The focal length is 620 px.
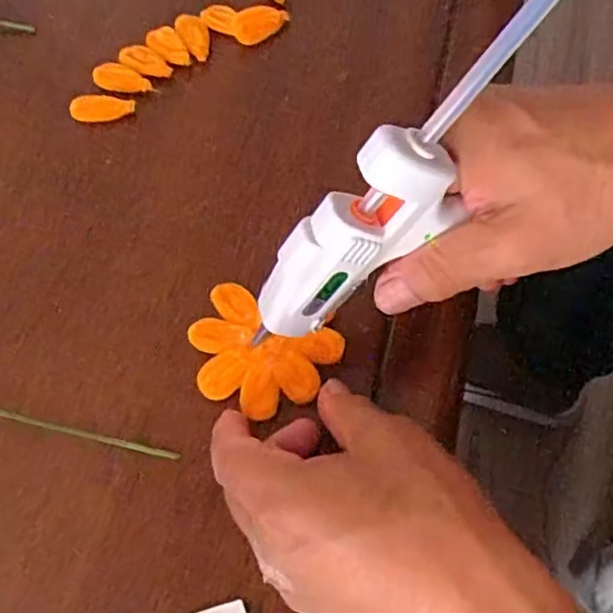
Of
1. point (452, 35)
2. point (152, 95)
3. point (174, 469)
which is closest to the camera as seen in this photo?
point (174, 469)

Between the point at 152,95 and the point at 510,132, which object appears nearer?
the point at 510,132

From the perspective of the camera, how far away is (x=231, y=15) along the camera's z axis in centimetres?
42.0

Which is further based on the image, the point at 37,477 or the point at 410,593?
the point at 37,477

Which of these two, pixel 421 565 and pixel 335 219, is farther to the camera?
pixel 335 219

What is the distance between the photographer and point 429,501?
0.729ft

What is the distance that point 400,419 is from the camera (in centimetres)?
26.4

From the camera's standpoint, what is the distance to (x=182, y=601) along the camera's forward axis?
29.4 centimetres

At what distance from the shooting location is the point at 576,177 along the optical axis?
0.235 meters

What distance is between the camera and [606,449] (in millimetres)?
709

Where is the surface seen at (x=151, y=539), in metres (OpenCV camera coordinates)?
(-0.077, 0.115, 0.307)

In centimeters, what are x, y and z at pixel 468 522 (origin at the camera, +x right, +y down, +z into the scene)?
(5.7, 7.6, 21.9)

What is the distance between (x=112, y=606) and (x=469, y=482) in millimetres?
180

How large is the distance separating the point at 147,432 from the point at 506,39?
0.244 meters

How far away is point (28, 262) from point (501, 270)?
0.912 feet

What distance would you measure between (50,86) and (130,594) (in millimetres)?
327

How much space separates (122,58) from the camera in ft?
1.358

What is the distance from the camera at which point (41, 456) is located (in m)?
0.323

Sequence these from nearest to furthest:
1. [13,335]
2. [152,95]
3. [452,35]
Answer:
1. [13,335]
2. [152,95]
3. [452,35]

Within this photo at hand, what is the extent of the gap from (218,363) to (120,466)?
0.072m

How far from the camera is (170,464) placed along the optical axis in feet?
1.039

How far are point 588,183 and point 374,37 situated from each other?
32.9cm

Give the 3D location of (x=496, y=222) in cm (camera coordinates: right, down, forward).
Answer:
(7.7, -3.4, 25.1)
